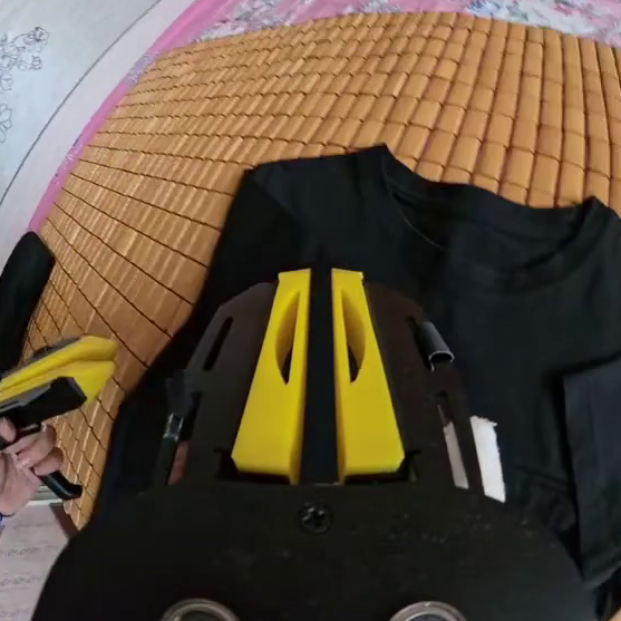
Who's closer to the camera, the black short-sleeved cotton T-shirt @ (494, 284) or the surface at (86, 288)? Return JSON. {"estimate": "black short-sleeved cotton T-shirt @ (494, 284)"}
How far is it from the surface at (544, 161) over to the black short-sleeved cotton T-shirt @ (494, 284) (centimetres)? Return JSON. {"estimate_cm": 13.9}
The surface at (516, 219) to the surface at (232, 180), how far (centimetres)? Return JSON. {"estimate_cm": 30.7}
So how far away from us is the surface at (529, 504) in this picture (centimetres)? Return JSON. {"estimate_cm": 16.5}
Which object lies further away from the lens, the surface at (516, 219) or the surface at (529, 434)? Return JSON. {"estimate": "surface at (516, 219)"}
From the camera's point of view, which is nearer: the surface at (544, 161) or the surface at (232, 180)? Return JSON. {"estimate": "surface at (544, 161)"}
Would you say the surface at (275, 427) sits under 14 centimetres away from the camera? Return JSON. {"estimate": true}
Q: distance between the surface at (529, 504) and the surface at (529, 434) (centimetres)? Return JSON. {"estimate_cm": 5.2}
